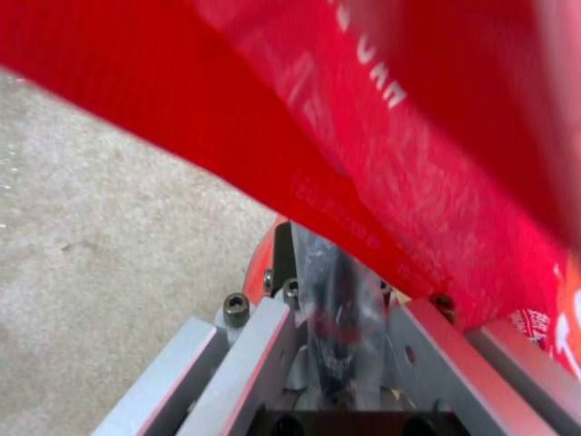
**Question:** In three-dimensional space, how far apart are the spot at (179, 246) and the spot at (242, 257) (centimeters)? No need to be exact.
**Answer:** 9 cm

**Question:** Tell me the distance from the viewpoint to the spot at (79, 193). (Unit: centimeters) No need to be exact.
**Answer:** 42 cm

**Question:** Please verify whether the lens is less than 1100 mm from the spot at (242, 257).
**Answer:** Yep

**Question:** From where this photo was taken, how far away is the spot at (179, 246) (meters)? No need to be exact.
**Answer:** 0.42 m

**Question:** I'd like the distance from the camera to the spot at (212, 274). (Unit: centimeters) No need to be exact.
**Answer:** 42 cm

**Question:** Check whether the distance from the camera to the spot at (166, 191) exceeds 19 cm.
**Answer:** Yep

